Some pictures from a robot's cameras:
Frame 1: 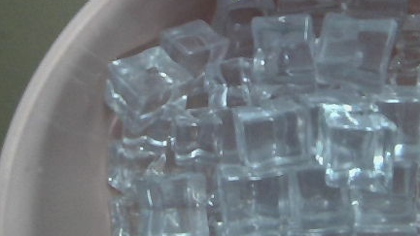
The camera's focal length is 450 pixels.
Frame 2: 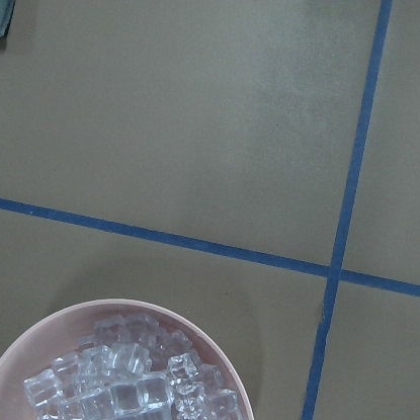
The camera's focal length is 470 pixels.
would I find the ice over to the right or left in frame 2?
left
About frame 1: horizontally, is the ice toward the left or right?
right
